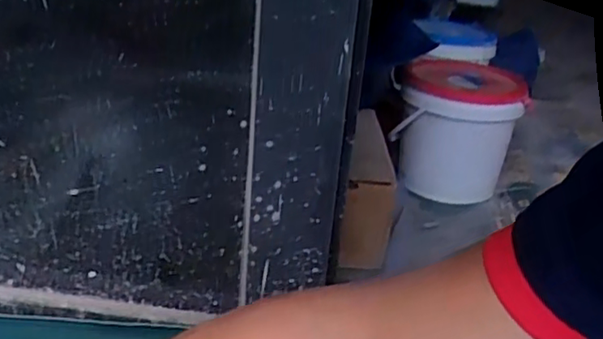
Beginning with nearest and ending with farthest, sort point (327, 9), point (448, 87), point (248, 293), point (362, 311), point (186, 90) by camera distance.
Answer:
point (362, 311) < point (327, 9) < point (186, 90) < point (248, 293) < point (448, 87)

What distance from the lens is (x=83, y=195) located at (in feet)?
2.073

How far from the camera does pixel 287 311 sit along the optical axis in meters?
0.374

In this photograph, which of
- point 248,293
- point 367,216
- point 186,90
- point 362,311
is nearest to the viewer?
point 362,311

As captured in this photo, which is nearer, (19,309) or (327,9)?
(327,9)

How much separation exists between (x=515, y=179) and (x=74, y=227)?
82.3 centimetres

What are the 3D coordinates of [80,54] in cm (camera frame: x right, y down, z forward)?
(-19.4, -10.1, 55.4)

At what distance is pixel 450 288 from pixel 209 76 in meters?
0.322

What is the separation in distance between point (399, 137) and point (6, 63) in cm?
70.5

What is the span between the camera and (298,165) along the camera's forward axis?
22.83 inches

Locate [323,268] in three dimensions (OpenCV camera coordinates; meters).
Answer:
(0.022, 0.098, 0.625)

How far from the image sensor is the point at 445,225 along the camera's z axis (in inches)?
41.26

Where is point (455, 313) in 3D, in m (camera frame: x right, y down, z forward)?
(0.082, 0.077, 0.337)

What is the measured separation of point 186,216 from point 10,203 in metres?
0.183

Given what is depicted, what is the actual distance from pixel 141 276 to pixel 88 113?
18.4 cm

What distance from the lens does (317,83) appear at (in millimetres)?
547

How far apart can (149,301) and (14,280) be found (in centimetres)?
15.0

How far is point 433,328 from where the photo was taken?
1.110 ft

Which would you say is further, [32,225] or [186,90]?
[32,225]

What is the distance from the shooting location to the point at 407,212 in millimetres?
1103

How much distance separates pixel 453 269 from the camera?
356 millimetres

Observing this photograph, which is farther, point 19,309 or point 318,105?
point 19,309

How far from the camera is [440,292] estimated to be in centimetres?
34.8
